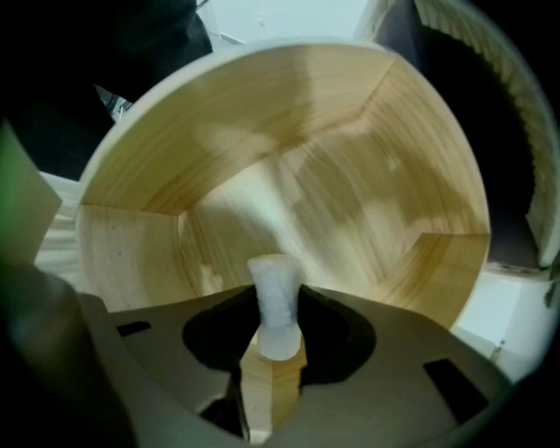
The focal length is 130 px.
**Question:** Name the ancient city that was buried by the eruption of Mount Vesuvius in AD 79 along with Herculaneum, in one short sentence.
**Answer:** The city of Pompeii was buried by that eruption.

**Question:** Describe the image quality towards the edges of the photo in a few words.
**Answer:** Dark and blurry, with fisheye distortion

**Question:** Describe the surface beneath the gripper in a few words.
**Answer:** Pale wood with visible grain

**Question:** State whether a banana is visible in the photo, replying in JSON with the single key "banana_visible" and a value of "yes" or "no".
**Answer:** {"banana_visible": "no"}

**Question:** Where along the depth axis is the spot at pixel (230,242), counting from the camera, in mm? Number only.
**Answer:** 126

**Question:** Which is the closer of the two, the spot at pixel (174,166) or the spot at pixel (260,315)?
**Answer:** spot at pixel (174,166)

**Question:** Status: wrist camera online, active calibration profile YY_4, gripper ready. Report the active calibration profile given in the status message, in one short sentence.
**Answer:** The active calibration profile is YY_4.

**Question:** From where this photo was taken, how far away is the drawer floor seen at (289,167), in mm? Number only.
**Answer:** 133

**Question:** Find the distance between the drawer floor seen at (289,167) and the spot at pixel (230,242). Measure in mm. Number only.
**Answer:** 98

